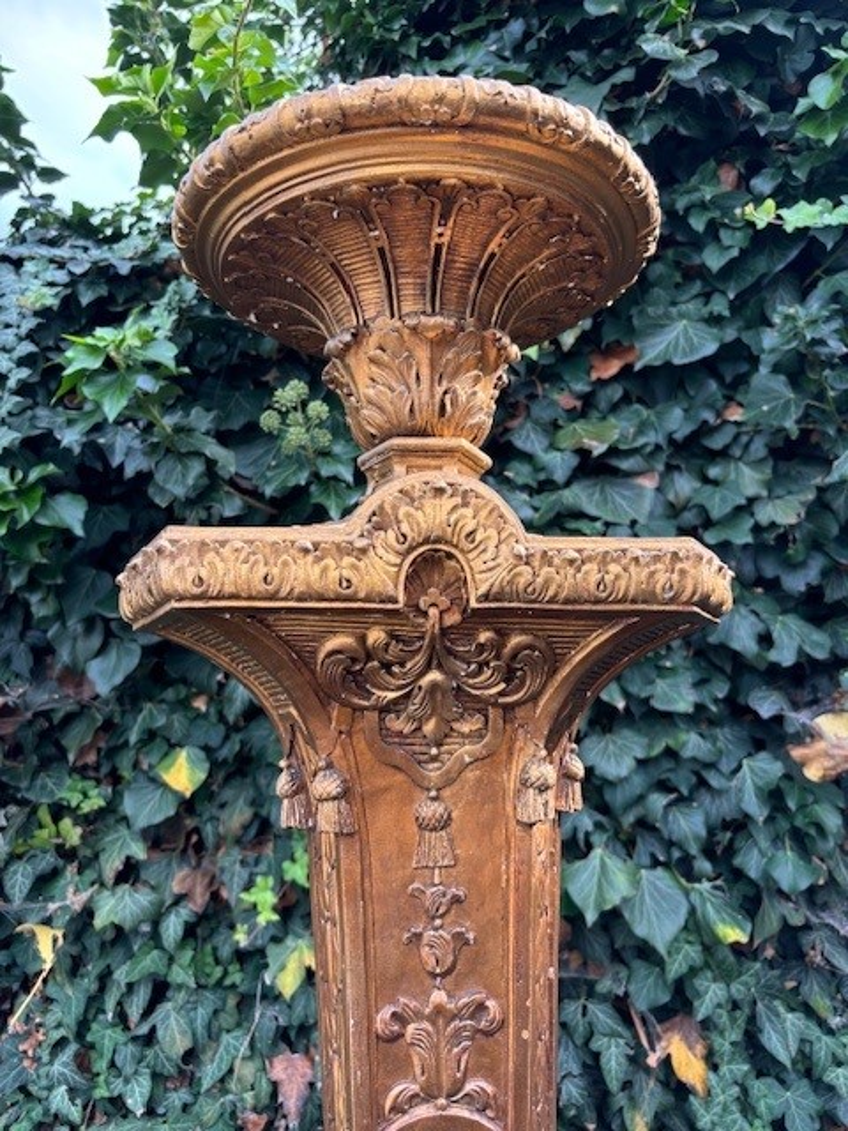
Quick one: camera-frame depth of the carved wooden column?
about 830 millimeters
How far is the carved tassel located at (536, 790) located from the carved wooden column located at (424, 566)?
about 171 millimeters
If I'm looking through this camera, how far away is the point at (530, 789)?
about 877 millimeters
